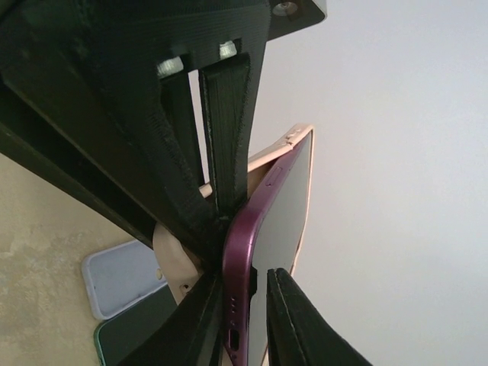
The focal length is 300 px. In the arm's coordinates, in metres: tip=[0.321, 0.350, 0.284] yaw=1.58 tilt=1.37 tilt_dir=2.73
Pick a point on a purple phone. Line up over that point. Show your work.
Purple phone: at (267, 228)
Spot straight below the gripper: left of the picture
Offset right in the picture ≈ -0.007 m, after correcting for the viewing angle (in raw pixels, the point is right of the landing spot)
Offset up in the picture ≈ 0.014 m
Picture right, in the arm's axes = (cos(yaw), sin(yaw)) = (cos(1.58), sin(1.58)) = (-0.009, 1.000)
Picture up, in the arm's axes = (-sin(yaw), cos(yaw)) = (-1.000, -0.009)
Move = offset right × picture right + offset up × picture up = -0.007 × (-0.009, 1.000) + 0.014 × (-1.000, -0.009) = (-0.014, -0.007) m
New position = tip + move = (0.321, 0.350) + (-0.014, -0.007) = (0.307, 0.343) m
Distance to move = √((-0.014)² + (-0.007)²) = 0.016 m
Already lined up (within 0.02 m)? 0.016 < 0.02, so yes
